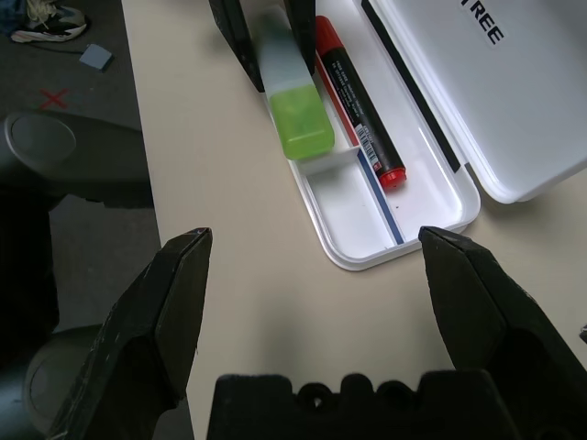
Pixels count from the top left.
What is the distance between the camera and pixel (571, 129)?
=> 14.0 cm.
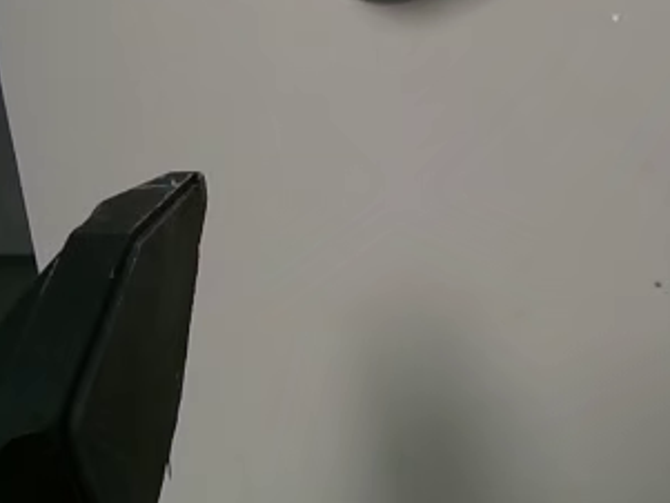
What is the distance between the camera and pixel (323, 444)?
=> 19.2 cm.
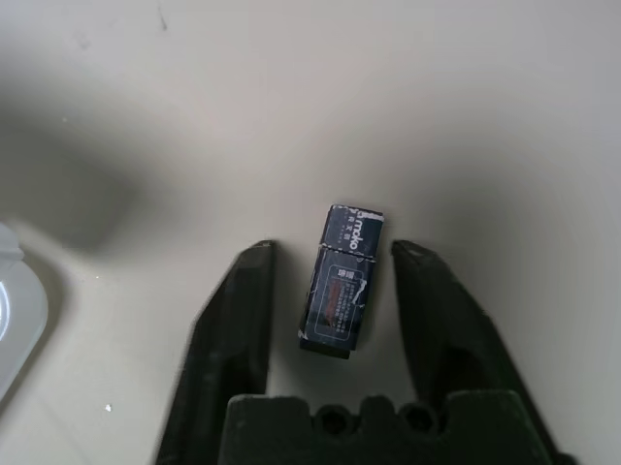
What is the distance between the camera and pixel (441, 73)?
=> 11.9 cm.
